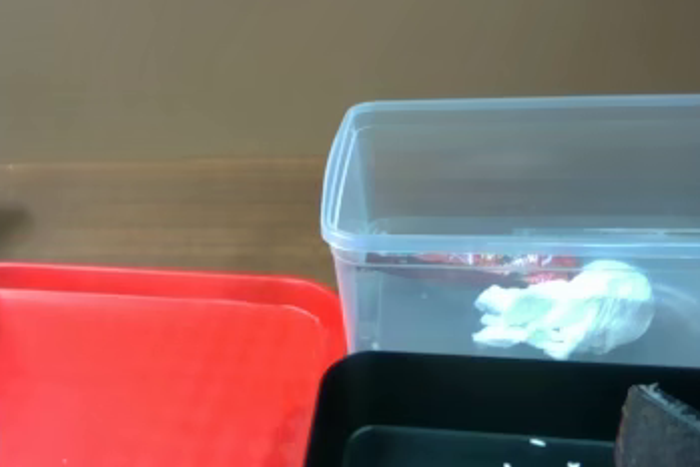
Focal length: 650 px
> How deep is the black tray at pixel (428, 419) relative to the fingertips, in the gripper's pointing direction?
About 6.7 in
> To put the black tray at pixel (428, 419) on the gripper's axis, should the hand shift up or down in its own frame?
Down
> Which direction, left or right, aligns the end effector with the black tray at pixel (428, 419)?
Right
